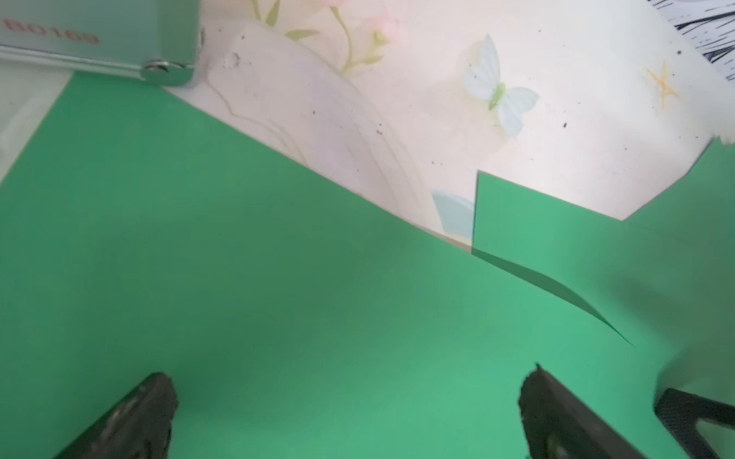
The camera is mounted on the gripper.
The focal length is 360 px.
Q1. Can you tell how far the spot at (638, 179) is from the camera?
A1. about 8.2 inches

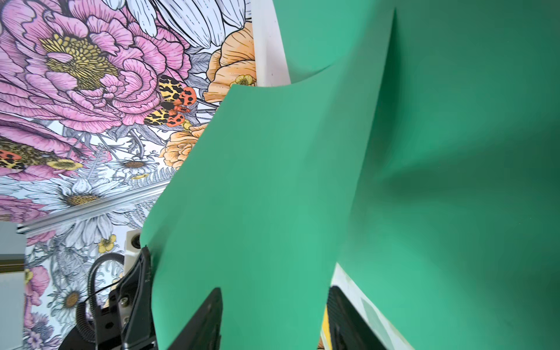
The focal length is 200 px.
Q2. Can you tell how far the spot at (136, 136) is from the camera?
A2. about 20.0 inches

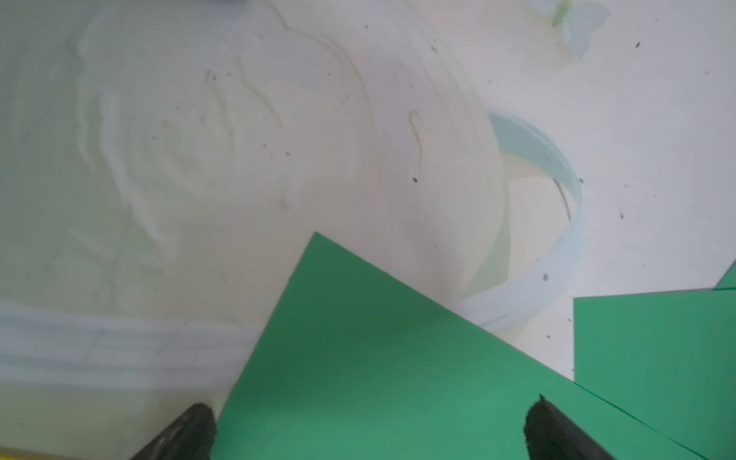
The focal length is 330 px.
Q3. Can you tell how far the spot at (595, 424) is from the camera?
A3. about 5.4 inches

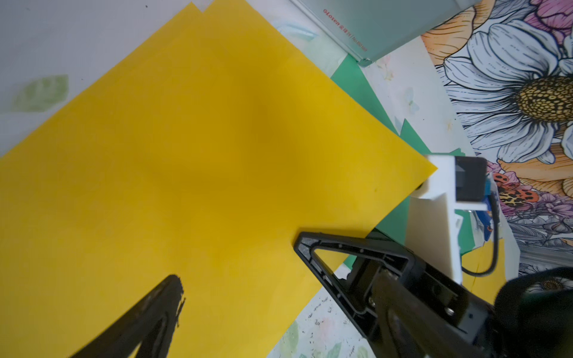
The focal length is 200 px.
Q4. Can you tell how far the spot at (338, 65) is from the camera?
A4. about 10.0 inches

